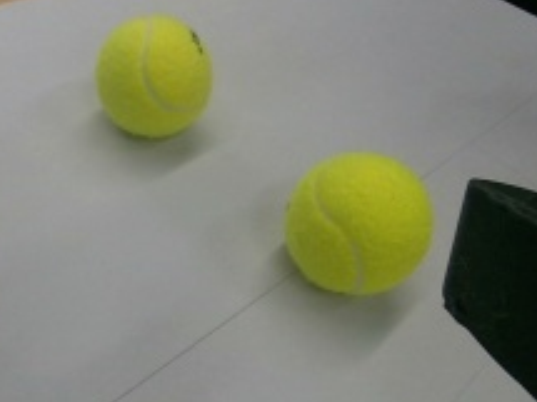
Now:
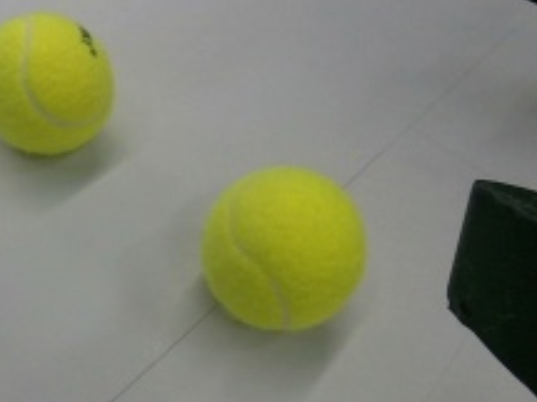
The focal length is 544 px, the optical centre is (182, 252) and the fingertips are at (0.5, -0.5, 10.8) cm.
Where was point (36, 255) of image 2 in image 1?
[136, 218]
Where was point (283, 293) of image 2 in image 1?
[360, 253]
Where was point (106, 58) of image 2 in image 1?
[209, 56]
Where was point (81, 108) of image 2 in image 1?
[186, 96]
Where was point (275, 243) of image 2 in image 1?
[356, 209]
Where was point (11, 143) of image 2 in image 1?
[119, 124]
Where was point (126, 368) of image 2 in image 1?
[212, 315]
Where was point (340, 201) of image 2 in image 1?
[413, 183]
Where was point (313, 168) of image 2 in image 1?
[389, 157]
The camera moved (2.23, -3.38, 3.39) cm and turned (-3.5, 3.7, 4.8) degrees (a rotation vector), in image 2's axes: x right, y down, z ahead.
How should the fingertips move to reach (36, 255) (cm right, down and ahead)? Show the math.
Same point in image 1: (136, 218)
Lens distortion: small
Without the rotation = (136, 218) rotated by (3.5, -3.7, -4.8) degrees = (96, 190)
Disparity in y = 190 - 255 = -65 px
Pixels from centre = 190 - 252 = -62 px
Depth = (focal length × move down - pixels from centre × move ahead) / disparity = (544 × (-3.38) - (-62) × 3.39) / (-65) = (-1838.72 - (-210.18)) / (-65) = -1628.54 / (-65) = 25.1 cm
Right of the camera = (x - centre x) × depth / focal length = (36 - 182) × 25.1 / 544 = -6.7 cm
Down from the camera = (y - centre y) × depth / focal length = (255 - 252) × 25.1 / 544 = 0.1 cm
Offset = (right, down, depth) - fingertips = (-6.7, 0.1, 25.1) - (0.5, -0.5, 10.8) = (-7.2, 0.6, 14.3) cm
Would closing now pinch that exact spot? no
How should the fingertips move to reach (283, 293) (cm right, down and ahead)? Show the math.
Same point in image 1: (360, 253)
Lens distortion: small
Without the rotation = (360, 253) rotated by (3.5, -3.7, -4.8) degrees = (320, 207)
Disparity in y = 207 - 293 = -86 px
Pixels from centre = 207 - 252 = -45 px
Depth = (focal length × move down - pixels from centre × move ahead) / disparity = (544 × (-3.38) - (-45) × 3.39) / (-86) = (-1838.72 - (-152.55)) / (-86) = -1686.17 / (-86) = 19.6 cm
Right of the camera = (x - centre x) × depth / focal length = (283 - 182) × 19.6 / 544 = 3.6 cm
Down from the camera = (y - centre y) × depth / focal length = (293 - 252) × 19.6 / 544 = 1.5 cm
Offset = (right, down, depth) - fingertips = (3.6, 1.5, 19.6) - (0.5, -0.5, 10.8) = (3.1, 2.0, 8.8) cm
Would closing now pinch that exact spot? no
